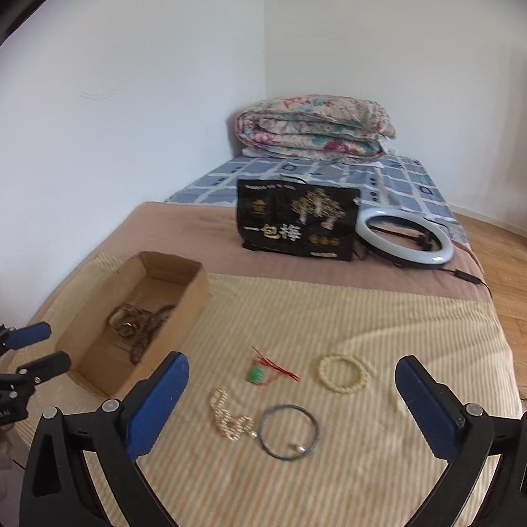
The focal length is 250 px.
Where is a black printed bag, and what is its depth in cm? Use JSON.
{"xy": [282, 215], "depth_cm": 46.4}
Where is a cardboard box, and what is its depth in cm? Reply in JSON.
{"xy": [153, 280], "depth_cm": 43.6}
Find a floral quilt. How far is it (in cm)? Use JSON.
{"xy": [313, 126], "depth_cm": 98.4}
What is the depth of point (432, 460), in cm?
20.6
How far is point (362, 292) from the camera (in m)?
0.42
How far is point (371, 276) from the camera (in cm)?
45.8
